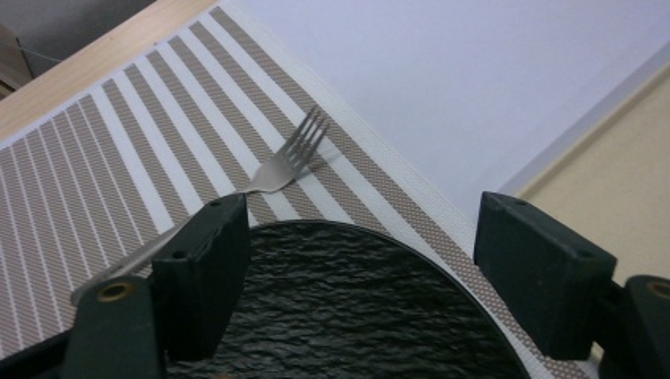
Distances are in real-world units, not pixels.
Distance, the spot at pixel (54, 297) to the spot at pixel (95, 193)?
2.9 inches

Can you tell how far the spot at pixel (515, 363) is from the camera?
5.5 inches

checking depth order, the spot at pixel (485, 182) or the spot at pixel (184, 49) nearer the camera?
The spot at pixel (485, 182)

